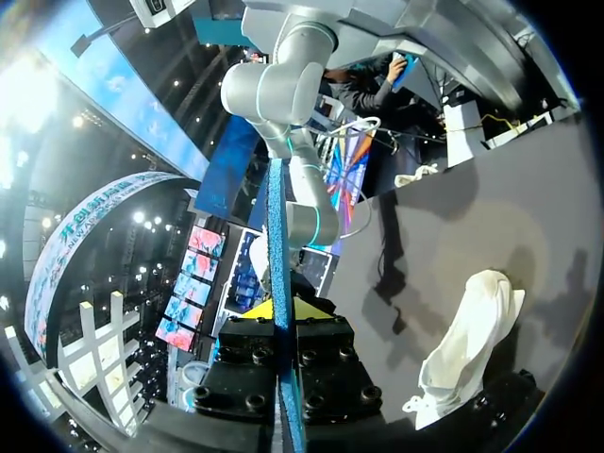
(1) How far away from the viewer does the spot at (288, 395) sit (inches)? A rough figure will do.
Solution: About 3 in.
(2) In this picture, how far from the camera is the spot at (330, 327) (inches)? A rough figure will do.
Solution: About 3 in.
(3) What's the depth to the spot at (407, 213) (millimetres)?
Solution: About 536 mm.
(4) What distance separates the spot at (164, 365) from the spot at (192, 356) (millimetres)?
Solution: About 1605 mm.
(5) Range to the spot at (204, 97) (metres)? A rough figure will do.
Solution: About 4.75 m.
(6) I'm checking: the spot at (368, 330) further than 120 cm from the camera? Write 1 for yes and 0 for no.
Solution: 0
